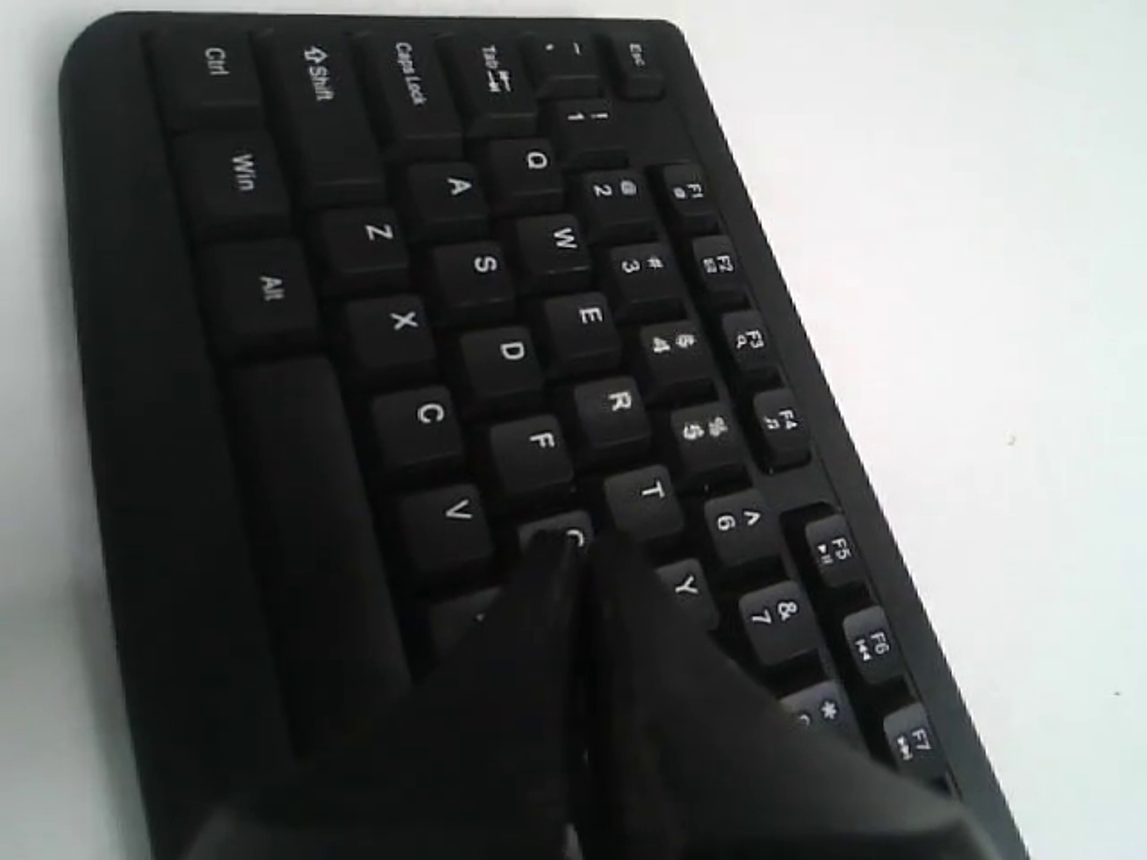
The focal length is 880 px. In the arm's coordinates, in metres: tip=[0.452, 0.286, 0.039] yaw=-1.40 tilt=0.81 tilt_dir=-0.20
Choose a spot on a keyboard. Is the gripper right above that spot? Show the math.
Keyboard: pixel (432, 296)
Spot straight below the gripper: (507, 661)
Gap right in the image: about -0.017 m
Gap up in the image: about 0.066 m
Image right, in the arm's axes = (cos(yaw), sin(yaw)) = (cos(-1.40), sin(-1.40)) = (0.170, -0.985)
Image up, in the arm's axes = (-sin(yaw), cos(yaw)) = (0.985, 0.170)
Move = gap right * image right + gap up * image up = -0.017 * (0.170, -0.985) + 0.066 * (0.985, 0.170) = (0.062, 0.028) m
Goal = tip + move = (0.452, 0.286) + (0.062, 0.028) = (0.514, 0.314) m
Length of the move = sqrt(0.062^2 + 0.028^2) = 0.068 m
Lined up (within 0.02 m)? 0.068 >= 0.02, so no
